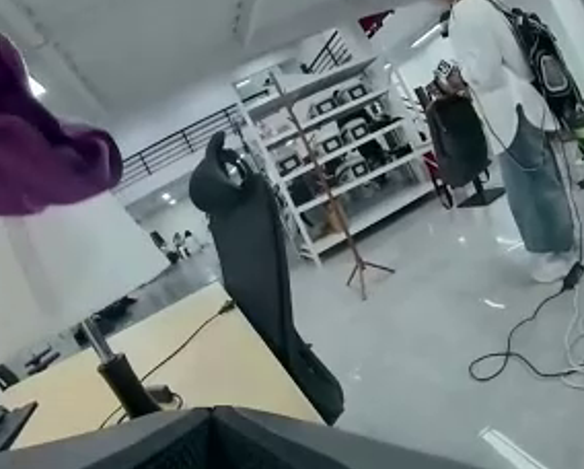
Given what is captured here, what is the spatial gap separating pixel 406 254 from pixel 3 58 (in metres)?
2.80

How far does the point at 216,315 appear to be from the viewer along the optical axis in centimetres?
71.2

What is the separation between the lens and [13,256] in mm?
163

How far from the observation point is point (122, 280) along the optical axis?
0.666 ft

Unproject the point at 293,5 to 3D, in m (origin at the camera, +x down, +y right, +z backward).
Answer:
(-2.807, 0.138, -3.454)

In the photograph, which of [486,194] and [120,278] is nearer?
[120,278]

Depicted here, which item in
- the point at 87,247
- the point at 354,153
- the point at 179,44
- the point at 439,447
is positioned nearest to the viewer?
the point at 87,247

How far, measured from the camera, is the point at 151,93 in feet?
11.01

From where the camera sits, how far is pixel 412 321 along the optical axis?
1.72 m

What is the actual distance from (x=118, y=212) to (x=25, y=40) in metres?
2.43

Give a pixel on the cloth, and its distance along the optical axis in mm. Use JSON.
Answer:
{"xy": [29, 153], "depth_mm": 136}

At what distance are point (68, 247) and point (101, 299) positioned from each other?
47mm

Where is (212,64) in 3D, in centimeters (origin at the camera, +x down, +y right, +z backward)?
(-211.6, -88.8, -353.3)

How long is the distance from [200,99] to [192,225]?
1.68 metres

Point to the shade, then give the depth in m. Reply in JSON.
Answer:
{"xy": [33, 276], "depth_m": 0.165}

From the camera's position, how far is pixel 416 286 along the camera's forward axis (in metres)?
2.07

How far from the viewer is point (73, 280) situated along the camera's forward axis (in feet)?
0.58

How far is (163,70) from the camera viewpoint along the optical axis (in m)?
3.37

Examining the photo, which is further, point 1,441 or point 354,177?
point 354,177

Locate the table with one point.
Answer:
(161, 348)
